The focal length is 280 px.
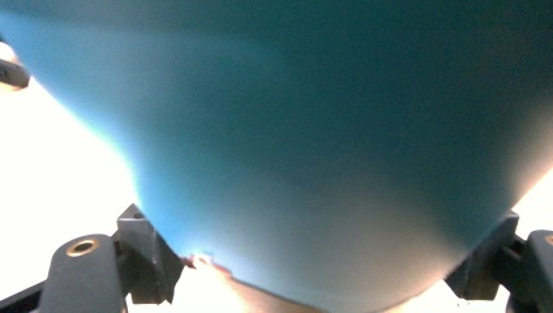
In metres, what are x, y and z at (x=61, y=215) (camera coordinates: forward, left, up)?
(0.188, 0.143, -0.040)

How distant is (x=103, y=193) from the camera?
0.652 ft

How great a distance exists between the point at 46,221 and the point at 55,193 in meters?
0.023

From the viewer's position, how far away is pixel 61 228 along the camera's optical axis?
0.181 meters

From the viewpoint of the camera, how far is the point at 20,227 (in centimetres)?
18.3

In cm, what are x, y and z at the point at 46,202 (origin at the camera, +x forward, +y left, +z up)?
(19.6, 16.0, -3.3)

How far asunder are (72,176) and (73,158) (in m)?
0.021

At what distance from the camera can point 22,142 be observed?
0.801 feet

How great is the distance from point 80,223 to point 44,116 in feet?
0.501

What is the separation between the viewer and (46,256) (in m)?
0.168

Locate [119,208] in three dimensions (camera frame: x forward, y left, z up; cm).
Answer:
(18.9, 10.5, -3.5)

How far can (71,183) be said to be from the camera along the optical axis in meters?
0.208

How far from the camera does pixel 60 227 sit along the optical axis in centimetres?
18.1

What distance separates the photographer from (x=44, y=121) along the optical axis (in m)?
0.263

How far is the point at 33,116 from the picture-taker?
27.1 cm
